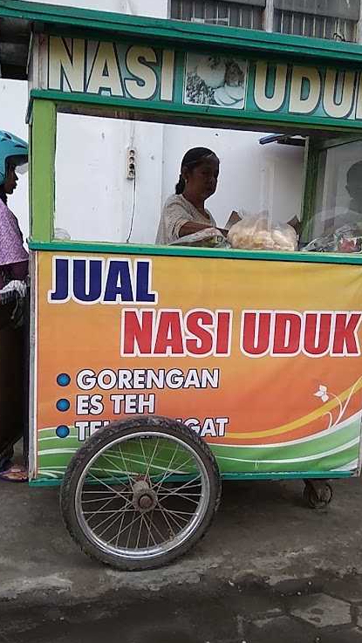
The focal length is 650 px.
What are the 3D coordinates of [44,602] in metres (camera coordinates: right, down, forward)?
(-0.54, 1.11, 2.53)

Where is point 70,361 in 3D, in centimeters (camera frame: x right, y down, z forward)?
(-46, 17, 271)

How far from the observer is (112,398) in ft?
9.07

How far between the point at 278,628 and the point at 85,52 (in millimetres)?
2320

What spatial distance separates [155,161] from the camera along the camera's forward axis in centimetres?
531

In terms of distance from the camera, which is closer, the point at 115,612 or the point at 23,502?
the point at 115,612

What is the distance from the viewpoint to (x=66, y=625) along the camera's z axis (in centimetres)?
240

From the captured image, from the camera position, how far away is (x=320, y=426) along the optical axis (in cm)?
301

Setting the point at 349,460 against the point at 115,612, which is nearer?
the point at 115,612

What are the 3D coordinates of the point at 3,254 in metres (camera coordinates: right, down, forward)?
(-0.92, -0.35, 3.41)

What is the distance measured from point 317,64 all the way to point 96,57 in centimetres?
92

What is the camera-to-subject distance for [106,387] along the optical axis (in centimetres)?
276

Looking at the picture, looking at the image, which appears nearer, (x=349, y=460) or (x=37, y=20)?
(x=37, y=20)

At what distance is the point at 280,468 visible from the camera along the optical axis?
2994 millimetres

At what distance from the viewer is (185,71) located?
2.68 metres

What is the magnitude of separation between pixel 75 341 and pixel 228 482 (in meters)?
1.56

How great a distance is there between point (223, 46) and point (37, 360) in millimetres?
1452

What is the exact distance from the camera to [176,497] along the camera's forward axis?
3.36m

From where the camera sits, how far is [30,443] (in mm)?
2763

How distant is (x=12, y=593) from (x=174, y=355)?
1.17 metres

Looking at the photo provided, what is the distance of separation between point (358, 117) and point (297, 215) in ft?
3.36
